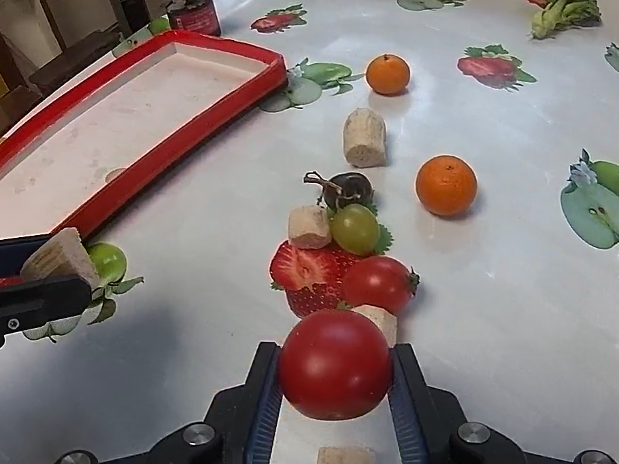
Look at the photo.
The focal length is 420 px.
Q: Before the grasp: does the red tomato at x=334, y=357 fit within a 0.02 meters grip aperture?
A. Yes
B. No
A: B. No
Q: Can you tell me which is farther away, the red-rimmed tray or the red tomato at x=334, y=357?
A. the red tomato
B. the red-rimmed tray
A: B. the red-rimmed tray
